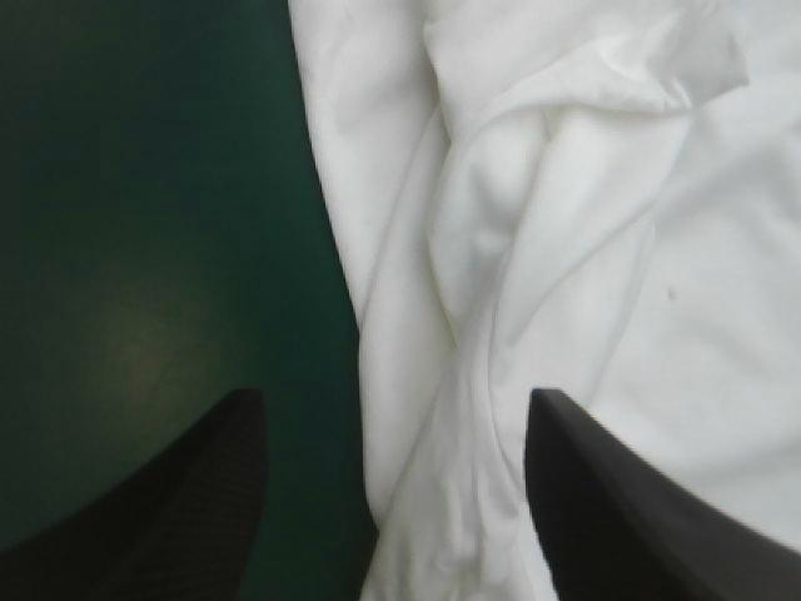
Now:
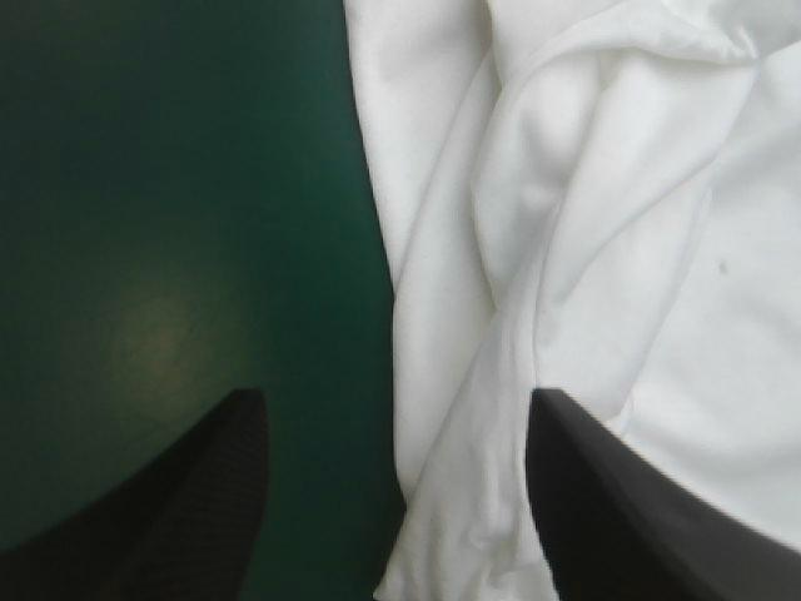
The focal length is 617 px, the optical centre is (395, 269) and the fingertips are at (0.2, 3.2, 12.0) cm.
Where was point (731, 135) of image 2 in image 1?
[671, 177]
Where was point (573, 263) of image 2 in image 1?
[523, 309]
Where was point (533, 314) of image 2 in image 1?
[487, 356]
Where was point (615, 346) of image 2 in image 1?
[567, 378]
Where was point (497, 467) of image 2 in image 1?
[459, 498]
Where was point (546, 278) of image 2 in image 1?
[498, 323]
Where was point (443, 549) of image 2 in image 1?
[413, 574]
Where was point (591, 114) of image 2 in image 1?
[537, 166]
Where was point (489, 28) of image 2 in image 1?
[436, 88]
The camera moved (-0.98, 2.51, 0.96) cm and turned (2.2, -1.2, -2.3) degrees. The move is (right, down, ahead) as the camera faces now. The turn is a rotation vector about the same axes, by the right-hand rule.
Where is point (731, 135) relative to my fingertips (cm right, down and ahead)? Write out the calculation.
Same point in image 1: (671, 177)
Lens distortion: small
Corrected for the turn = (671, 177) rotated by (-2.2, 1.2, 2.3) degrees = (688, 212)
Disparity in y = 212 - 135 = 77 px
Pixels from centre = 212 - 269 = -57 px
Depth = (focal length * move down - pixels from centre * move ahead) / disparity = (617 * 2.51 - (-57) * 0.96) / 77 = (1548.67 - (-54.72)) / 77 = 1603.39 / 77 = 20.8 cm
Right of the camera = (x - centre x) * depth / focal length = (731 - 395) * 20.8 / 617 = 11.3 cm
Down from the camera = (y - centre y) * depth / focal length = (135 - 269) * 20.8 / 617 = -4.5 cm
From the fingertips = (right, down, depth) - fingertips = (11.3, -4.5, 20.8) - (0.2, 3.2, 12.0) = (11.1, -7.7, 8.8) cm
Is that point where the fingertips would close? no
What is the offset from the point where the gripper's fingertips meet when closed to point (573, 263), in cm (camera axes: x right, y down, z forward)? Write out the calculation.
Same point in image 1: (523, 309)
Lens distortion: small
Corrected for the turn = (523, 309) rotated by (-2.2, 1.2, 2.3) degrees = (535, 339)
Disparity in y = 339 - 263 = 76 px
Pixels from centre = 339 - 269 = 70 px
Depth = (focal length * move down - pixels from centre * move ahead) / disparity = (617 * 2.51 - 70 * 0.96) / 76 = (1548.67 - 67.2) / 76 = 1481.47 / 76 = 19.5 cm
Right of the camera = (x - centre x) * depth / focal length = (573 - 395) * 19.5 / 617 = 5.6 cm
Down from the camera = (y - centre y) * depth / focal length = (263 - 269) * 19.5 / 617 = -0.2 cm
From the fingertips = (right, down, depth) - fingertips = (5.6, -0.2, 19.5) - (0.2, 3.2, 12.0) = (5.4, -3.4, 7.5) cm
Is that point where the fingertips would close? no
